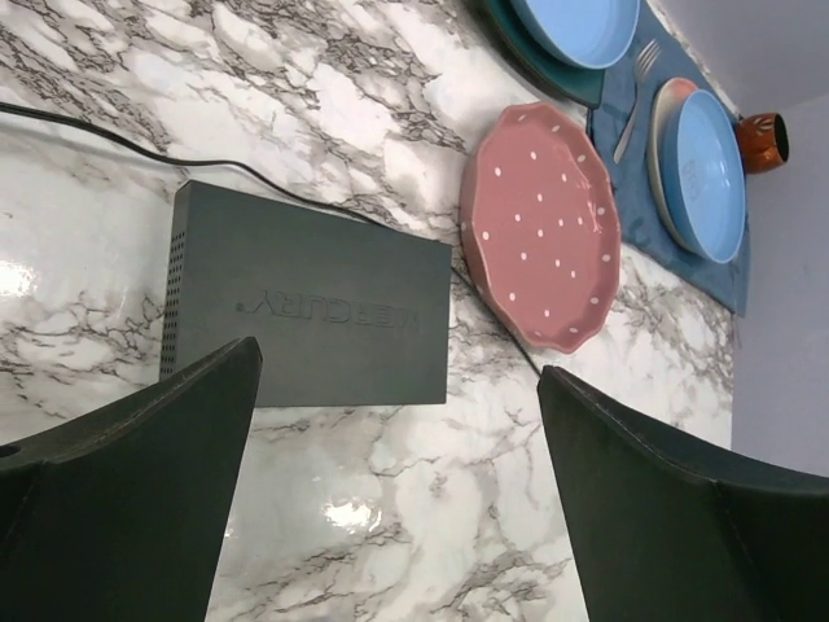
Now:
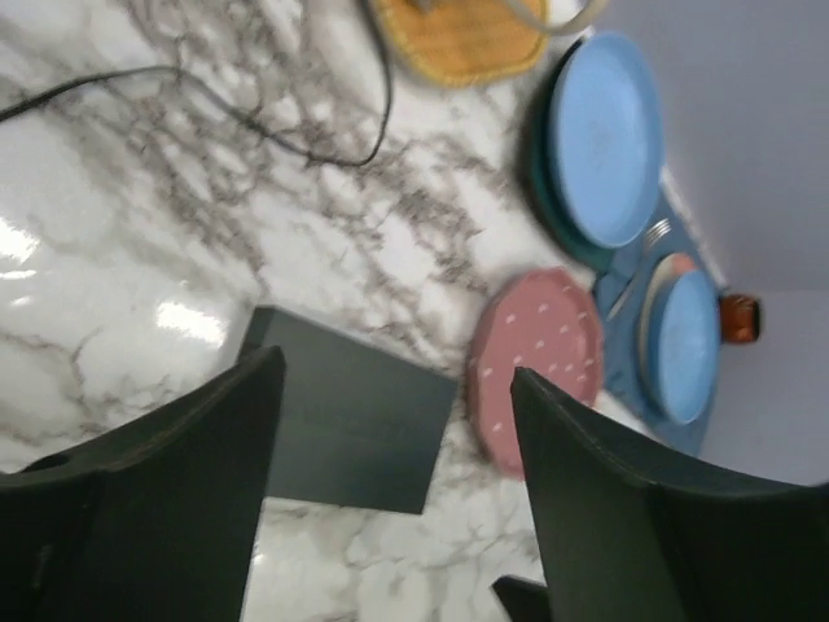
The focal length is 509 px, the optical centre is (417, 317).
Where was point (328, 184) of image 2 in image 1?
[228, 35]
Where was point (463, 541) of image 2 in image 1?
[503, 429]
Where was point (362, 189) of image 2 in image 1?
[274, 38]
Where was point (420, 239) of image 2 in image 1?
[364, 92]
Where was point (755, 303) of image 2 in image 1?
[776, 120]
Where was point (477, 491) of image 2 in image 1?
[507, 372]
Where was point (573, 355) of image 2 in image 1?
[581, 206]
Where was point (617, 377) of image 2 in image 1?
[637, 225]
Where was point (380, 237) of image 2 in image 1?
[313, 95]
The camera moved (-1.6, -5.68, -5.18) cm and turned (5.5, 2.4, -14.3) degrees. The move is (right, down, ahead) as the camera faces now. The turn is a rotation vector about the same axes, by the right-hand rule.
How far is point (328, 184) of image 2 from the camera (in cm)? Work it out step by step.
Same point in image 1: (228, 35)
Lens distortion: small
Corrected for the turn = (228, 35) rotated by (-5.5, -2.4, 14.3) degrees = (281, 54)
Shift in y = 54 - 184 = -130 px
Pixels from centre = 54 - 317 = -263 px
Depth = (focal length · move down - pixels from centre · move ahead) / shift = (509 · (-5.68) - (-263) · (-5.18)) / (-130) = (-2891.12 - 1362.34) / (-130) = -4253.46 / (-130) = 32.7 cm
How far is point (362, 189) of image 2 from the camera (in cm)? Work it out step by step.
Same point in image 1: (274, 38)
Lens distortion: small
Corrected for the turn = (274, 38) rotated by (-5.5, -2.4, 14.3) degrees = (324, 68)
Shift in y = 68 - 189 = -121 px
Pixels from centre = 68 - 317 = -249 px
Depth = (focal length · move down - pixels from centre · move ahead) / shift = (509 · (-5.68) - (-249) · (-5.18)) / (-121) = (-2891.12 - 1289.82) / (-121) = -4180.94 / (-121) = 34.6 cm
